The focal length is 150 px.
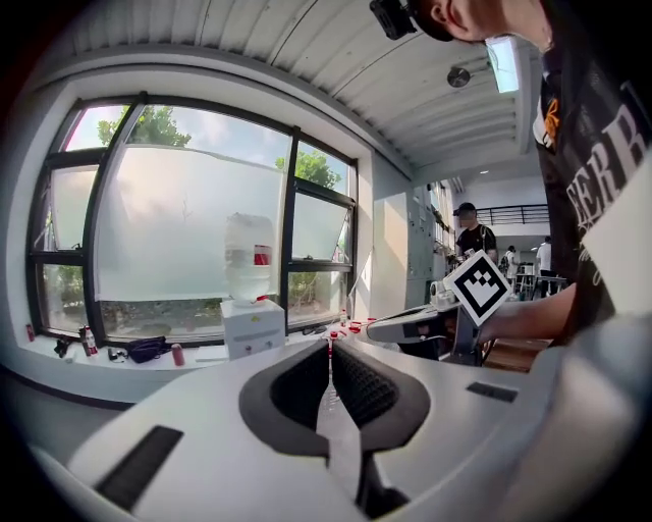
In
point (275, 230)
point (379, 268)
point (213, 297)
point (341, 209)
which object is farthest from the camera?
point (341, 209)

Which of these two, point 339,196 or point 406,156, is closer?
point 339,196

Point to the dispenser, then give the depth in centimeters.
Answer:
(253,327), 66.9 centimeters

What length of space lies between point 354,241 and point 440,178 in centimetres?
196.3

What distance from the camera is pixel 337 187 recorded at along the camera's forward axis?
1.886 m

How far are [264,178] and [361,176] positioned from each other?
1254 millimetres

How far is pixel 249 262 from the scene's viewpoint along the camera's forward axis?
27.36 inches

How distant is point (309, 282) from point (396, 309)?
97.9 cm

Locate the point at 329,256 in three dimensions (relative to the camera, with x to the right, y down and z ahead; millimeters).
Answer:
(12, -86, 1814)

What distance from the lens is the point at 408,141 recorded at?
1.771 m

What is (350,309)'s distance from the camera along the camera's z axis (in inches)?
76.62

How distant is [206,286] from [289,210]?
0.999 m

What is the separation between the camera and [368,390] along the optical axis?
68 millimetres

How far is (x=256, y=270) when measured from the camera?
72.0cm

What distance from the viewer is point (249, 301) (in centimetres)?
73.6

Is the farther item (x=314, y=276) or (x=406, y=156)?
(x=406, y=156)

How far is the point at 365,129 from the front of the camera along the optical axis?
1.528 metres

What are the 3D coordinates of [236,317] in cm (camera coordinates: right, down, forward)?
(-41.7, 24.6, 62.2)
